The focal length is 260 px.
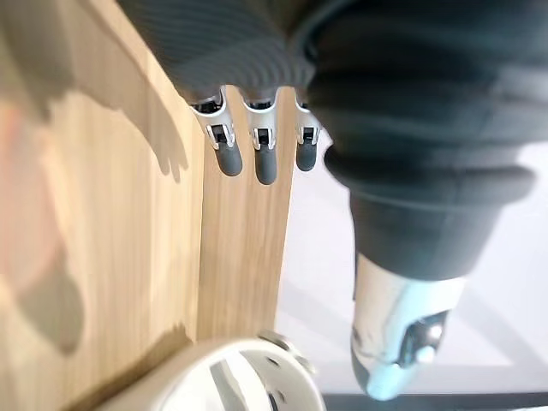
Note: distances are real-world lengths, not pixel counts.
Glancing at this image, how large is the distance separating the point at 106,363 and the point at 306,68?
0.418 feet

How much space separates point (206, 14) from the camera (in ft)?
0.17

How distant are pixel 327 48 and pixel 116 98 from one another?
0.264ft

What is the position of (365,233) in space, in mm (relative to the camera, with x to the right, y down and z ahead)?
(20, 5, 62)

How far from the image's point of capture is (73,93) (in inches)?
2.88

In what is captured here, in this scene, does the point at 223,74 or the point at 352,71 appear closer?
the point at 352,71

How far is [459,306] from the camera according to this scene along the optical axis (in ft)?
0.99

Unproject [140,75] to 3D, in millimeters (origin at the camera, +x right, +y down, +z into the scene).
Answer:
(-58, -56, 105)

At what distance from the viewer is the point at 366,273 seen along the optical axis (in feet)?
0.22

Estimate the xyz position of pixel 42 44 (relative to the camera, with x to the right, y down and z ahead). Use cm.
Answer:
(-5.9, -4.1, 6.2)

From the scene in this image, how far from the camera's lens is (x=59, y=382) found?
0.08 metres

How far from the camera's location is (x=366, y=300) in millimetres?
69

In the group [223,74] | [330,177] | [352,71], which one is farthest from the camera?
[330,177]

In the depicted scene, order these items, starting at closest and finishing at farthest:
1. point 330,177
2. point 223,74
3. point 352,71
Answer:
point 352,71
point 223,74
point 330,177

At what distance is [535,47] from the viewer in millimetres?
39

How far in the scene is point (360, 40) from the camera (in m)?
0.04

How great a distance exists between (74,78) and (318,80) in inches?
2.75

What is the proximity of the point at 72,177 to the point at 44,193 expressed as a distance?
0.034ft

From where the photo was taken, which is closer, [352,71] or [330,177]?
[352,71]

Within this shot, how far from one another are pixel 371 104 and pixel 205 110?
0.07 metres

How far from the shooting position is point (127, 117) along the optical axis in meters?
0.10
